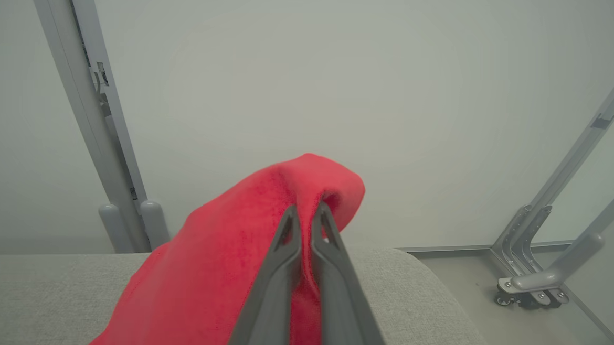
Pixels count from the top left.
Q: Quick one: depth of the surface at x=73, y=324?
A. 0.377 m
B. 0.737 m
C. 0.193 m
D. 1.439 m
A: C. 0.193 m
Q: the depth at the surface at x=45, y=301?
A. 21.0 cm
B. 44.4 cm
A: A. 21.0 cm
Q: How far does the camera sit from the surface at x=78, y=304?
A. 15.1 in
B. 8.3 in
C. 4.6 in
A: B. 8.3 in
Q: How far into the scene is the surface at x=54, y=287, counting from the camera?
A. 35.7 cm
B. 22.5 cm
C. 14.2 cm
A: B. 22.5 cm
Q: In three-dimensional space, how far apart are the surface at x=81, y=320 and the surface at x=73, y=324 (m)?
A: 0.006 m.
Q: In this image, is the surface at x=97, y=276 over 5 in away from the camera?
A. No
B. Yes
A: B. Yes
